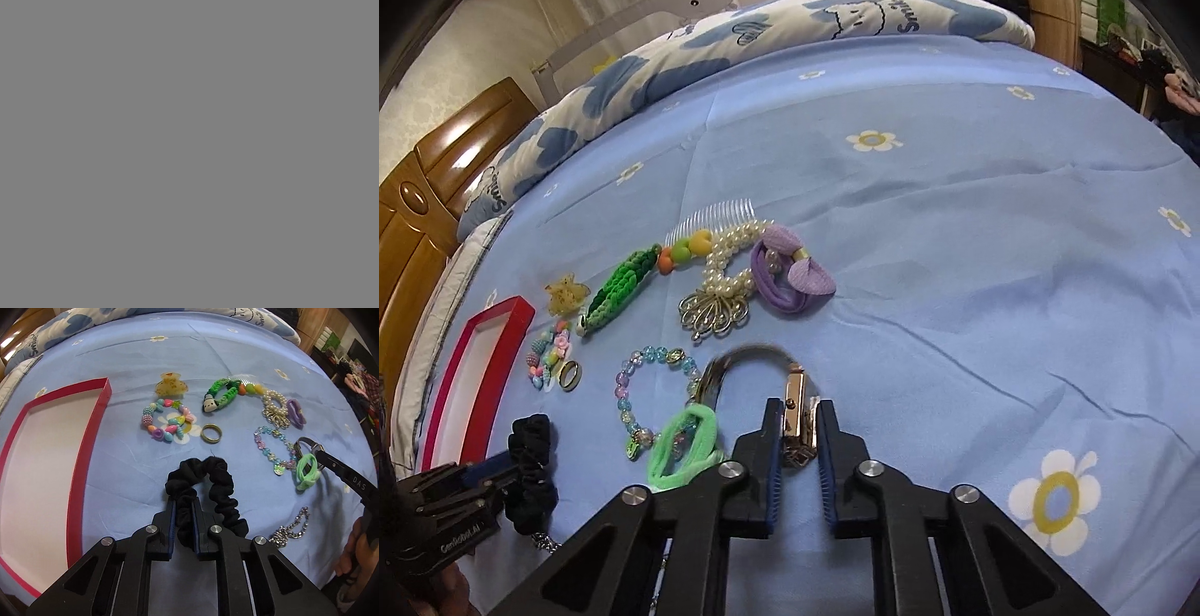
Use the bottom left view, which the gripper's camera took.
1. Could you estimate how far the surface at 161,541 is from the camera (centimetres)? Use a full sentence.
The surface at 161,541 has a depth from the camera of 7.1 cm.
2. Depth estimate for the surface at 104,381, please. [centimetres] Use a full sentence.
The range from the camera to the surface at 104,381 is 16.2 cm.
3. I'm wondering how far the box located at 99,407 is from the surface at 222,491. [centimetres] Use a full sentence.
The distance separating the surface at 222,491 and the box located at 99,407 is roughly 16.3 cm.
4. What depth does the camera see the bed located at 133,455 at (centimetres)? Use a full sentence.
The estimated depth of the bed located at 133,455 from the camera is 14.2 cm.
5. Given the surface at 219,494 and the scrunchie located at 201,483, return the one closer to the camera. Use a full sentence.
Measured from the camera, the closer of the surface at 219,494 and the scrunchie located at 201,483 is the surface at 219,494.
